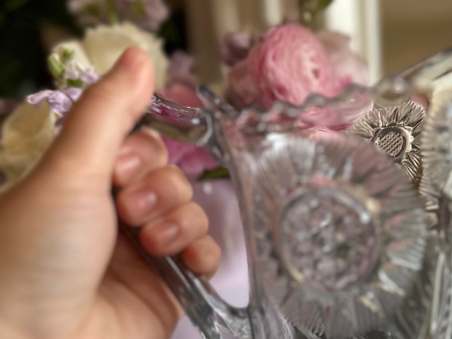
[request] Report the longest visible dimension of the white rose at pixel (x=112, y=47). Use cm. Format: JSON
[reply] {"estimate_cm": 5.5}
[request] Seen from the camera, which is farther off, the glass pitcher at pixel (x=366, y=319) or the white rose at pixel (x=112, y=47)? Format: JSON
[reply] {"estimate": "white rose"}
